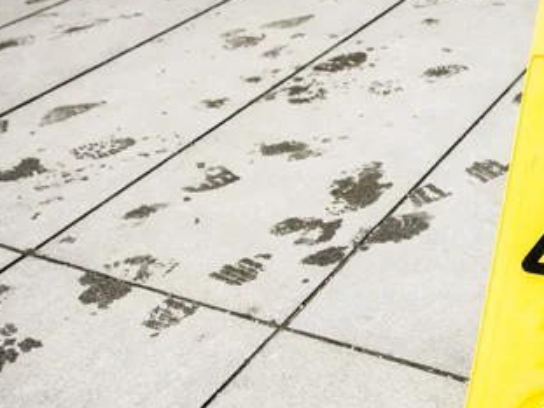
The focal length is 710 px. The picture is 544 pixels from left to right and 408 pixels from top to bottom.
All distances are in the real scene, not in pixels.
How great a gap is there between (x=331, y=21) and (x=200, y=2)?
85cm

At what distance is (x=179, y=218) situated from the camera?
7.38 ft

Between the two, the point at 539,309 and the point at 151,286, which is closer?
the point at 539,309

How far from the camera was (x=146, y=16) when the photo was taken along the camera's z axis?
3.90 m

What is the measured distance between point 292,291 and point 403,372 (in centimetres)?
41

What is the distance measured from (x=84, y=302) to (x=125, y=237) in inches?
11.3

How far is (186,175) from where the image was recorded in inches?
96.7

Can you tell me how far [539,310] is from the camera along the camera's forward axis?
1.15m

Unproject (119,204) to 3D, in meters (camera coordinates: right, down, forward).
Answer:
(-0.48, 0.00, 2.37)

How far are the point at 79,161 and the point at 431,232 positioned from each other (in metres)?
1.34

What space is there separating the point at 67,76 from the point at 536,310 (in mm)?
2697

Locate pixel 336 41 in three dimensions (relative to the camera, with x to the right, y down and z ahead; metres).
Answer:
(0.30, -0.74, 3.28)

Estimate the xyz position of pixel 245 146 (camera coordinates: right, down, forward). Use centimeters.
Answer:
(-9, -20, 257)

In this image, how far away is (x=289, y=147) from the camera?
2.51m

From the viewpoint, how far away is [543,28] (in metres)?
1.05

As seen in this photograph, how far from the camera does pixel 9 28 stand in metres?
4.01

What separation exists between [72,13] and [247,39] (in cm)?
119

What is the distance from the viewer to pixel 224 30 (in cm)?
357

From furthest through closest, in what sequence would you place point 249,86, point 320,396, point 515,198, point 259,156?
1. point 249,86
2. point 259,156
3. point 320,396
4. point 515,198

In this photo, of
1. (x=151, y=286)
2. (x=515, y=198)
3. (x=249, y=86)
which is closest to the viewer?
(x=515, y=198)

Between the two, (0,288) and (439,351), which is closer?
(439,351)

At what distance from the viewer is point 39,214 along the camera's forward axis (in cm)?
241

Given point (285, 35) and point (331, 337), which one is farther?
point (285, 35)
